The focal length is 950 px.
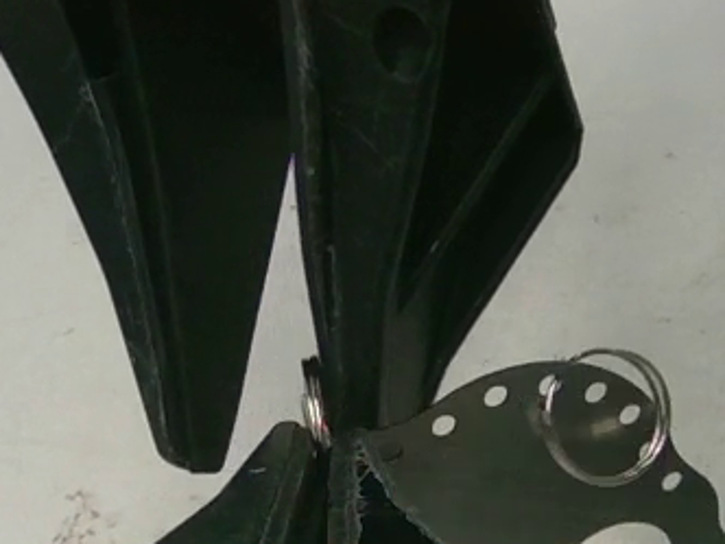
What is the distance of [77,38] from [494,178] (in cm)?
7.5

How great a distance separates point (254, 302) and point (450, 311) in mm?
39

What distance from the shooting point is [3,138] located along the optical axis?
26.02 inches

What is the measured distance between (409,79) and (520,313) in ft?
0.944

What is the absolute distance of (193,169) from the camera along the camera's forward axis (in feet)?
0.528

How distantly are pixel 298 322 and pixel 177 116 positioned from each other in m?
0.285

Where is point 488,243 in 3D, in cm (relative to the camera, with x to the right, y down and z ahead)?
(2.3, -0.5, 17.4)

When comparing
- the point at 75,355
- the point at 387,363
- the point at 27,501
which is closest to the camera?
the point at 387,363

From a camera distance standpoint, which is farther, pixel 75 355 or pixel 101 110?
pixel 75 355

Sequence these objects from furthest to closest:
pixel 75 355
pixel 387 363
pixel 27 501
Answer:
pixel 75 355 > pixel 27 501 > pixel 387 363

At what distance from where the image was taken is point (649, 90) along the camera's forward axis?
50.4 centimetres

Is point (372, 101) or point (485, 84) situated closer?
point (372, 101)

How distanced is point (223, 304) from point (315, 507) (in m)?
0.061

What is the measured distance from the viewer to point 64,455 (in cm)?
41.1

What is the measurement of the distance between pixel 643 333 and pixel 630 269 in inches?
1.52

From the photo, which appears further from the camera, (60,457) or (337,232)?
(60,457)

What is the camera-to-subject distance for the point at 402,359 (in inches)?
6.02

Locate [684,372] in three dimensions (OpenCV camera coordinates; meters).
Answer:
(0.123, 0.039, 0.358)

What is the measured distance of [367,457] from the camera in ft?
0.402

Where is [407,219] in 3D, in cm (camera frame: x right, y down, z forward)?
(0.6, -0.7, 13.7)

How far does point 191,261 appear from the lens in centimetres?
16.3

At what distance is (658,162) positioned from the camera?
457 millimetres

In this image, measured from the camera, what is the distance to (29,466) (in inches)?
16.21
